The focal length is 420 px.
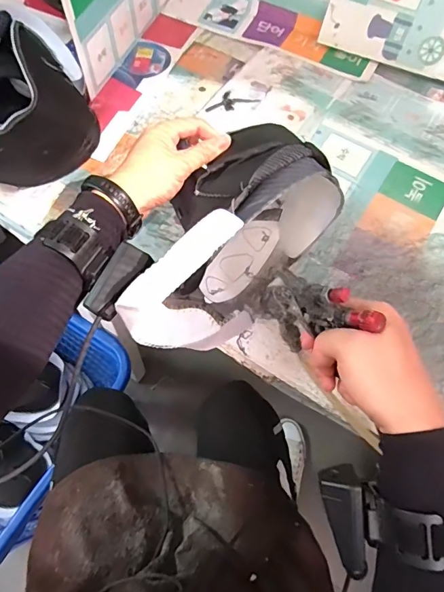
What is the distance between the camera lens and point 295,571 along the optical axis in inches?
21.70

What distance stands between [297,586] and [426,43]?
824 millimetres

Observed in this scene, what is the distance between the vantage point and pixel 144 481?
63.0 centimetres

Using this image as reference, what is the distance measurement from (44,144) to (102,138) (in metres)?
0.131

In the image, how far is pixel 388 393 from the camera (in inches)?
11.43

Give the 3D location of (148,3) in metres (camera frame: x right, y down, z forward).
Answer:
(-0.123, -0.490, 0.704)

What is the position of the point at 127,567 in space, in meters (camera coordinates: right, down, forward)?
(-0.122, 0.353, 0.548)

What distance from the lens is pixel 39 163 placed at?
520mm

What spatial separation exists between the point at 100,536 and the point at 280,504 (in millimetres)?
249

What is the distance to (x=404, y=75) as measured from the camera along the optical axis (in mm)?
718

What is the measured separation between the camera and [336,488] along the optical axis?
0.313m

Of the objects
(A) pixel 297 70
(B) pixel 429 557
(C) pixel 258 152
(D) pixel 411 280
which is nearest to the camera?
(B) pixel 429 557

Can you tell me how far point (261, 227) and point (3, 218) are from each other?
340 mm

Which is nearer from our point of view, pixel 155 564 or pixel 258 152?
pixel 258 152

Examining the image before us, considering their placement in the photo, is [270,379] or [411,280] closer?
[270,379]

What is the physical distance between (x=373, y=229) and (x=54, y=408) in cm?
89.8

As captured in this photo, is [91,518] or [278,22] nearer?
[91,518]

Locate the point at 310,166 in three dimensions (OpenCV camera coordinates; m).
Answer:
(0.080, -0.117, 0.382)

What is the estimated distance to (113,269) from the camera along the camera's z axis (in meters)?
0.381

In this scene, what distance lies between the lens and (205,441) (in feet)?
2.311

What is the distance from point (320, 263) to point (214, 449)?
1.192 feet

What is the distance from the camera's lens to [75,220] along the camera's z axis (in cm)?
37.2

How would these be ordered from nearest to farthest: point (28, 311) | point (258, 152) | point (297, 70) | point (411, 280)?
1. point (28, 311)
2. point (258, 152)
3. point (411, 280)
4. point (297, 70)
